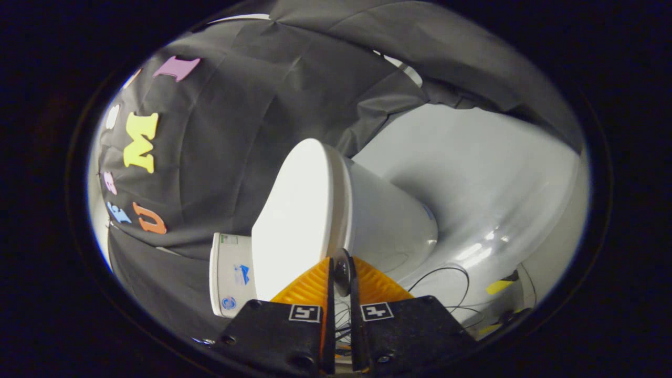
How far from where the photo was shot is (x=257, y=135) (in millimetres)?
738

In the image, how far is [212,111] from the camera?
0.535 meters

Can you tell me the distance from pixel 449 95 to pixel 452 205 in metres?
0.503

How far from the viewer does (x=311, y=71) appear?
1.856 feet

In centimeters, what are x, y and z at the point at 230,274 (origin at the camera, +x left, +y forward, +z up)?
(33.1, 36.3, -28.7)

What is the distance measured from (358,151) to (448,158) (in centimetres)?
56.2

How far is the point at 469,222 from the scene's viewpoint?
34.8 centimetres

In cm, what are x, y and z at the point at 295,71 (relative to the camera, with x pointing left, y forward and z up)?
(20.6, 55.6, 62.8)

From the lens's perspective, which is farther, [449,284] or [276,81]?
[276,81]

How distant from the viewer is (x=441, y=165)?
1.586 ft

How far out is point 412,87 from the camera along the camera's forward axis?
0.613 meters

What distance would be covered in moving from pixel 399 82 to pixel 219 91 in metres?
0.863

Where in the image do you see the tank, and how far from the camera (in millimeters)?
(231, 275), 361 millimeters

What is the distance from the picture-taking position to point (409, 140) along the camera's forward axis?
633 mm

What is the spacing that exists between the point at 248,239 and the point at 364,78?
932 mm

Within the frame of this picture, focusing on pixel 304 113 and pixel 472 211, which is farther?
pixel 304 113

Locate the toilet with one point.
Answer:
[388, 221]

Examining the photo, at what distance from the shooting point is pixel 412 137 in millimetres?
626

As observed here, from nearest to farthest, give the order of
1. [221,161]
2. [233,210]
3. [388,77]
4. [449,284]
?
1. [449,284]
2. [388,77]
3. [221,161]
4. [233,210]

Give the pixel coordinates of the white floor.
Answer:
(488,173)
